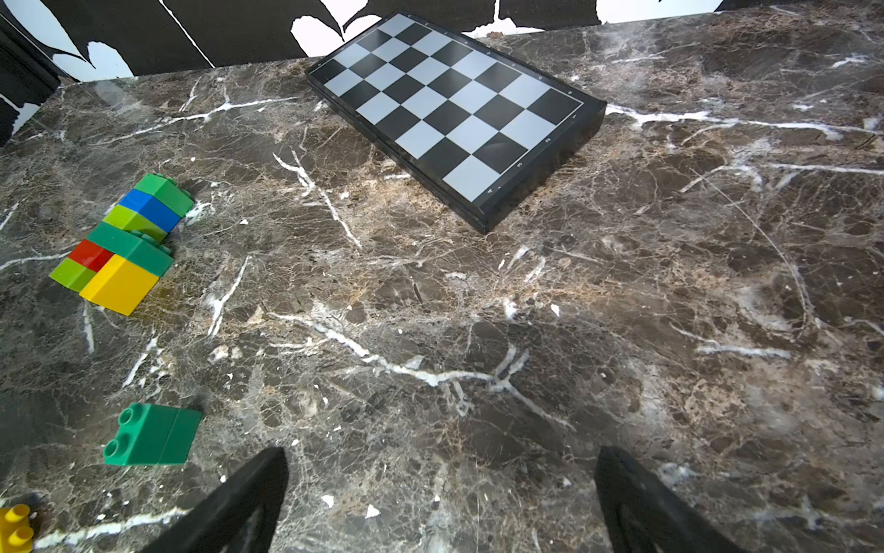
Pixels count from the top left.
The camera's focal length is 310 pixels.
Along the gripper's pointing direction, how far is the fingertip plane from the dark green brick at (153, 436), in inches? About 2.6 inches.
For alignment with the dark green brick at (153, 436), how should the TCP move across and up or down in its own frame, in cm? 17.6 centimetres to the left / 7.5 centimetres down.
